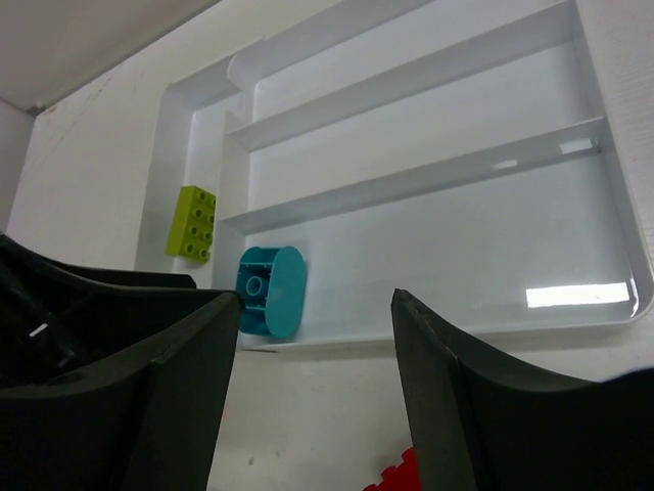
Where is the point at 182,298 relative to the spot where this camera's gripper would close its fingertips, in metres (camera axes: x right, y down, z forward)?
(-0.069, 0.006, 0.054)

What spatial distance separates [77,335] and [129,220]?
0.313 metres

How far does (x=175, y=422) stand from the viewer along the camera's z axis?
90mm

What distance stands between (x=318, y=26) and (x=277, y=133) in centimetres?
9.4

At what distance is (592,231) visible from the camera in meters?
0.215

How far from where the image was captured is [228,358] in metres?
0.136

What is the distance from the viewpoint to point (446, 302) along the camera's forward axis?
0.806 ft

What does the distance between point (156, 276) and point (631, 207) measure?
27.1cm

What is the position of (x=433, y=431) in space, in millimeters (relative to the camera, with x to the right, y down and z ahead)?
(25, 43, 95)

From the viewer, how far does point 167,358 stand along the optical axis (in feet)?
0.283

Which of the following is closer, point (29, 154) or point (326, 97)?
point (326, 97)

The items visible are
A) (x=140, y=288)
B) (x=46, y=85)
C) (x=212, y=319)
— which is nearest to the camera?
(x=212, y=319)

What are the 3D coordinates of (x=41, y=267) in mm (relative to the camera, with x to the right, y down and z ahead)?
(-111, 7, 154)

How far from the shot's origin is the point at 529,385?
6.3cm

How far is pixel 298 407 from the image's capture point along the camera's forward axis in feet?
0.919

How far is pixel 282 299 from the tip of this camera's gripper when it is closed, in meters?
0.126

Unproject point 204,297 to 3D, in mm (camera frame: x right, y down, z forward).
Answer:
(-66, 26, 213)

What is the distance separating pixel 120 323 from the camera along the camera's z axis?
7.21 inches

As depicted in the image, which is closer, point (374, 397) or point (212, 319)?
point (212, 319)

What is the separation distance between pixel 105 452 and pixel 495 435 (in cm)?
6.0

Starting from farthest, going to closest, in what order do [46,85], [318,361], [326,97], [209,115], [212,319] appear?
1. [46,85]
2. [209,115]
3. [326,97]
4. [318,361]
5. [212,319]

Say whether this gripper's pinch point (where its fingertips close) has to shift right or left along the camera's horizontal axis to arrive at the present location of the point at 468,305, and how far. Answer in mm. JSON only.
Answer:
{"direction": "right", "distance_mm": 88}

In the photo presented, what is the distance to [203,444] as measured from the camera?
0.109m

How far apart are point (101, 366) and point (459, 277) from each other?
0.207 metres

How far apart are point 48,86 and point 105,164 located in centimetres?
28.4

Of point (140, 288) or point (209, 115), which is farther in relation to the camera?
point (209, 115)

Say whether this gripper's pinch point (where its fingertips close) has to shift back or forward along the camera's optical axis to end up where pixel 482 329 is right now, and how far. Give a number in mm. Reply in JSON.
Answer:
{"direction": "forward", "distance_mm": 80}
